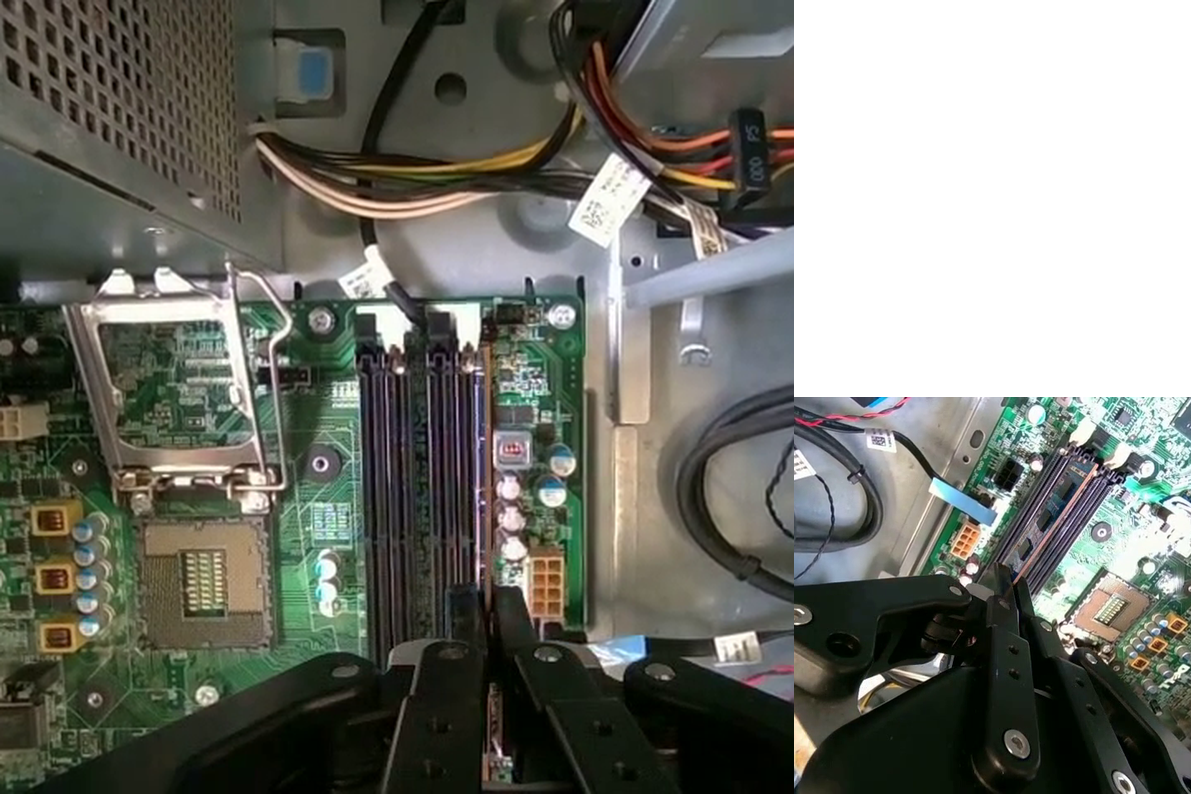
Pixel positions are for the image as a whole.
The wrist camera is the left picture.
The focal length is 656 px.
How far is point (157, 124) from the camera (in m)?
0.118
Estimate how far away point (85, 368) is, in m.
0.180
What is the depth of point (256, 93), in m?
0.183
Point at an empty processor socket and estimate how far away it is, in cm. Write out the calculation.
Location: (201, 569)
Endpoints: (203, 521), (207, 647)
Size in pixels = √((207 − 203)² + (647 − 521)²) = 126 px
Actual size ≈ 4.0 cm
Depth = focal length × actual size / size in pixels = 656 × 4.0 / 126 = 20.8 cm
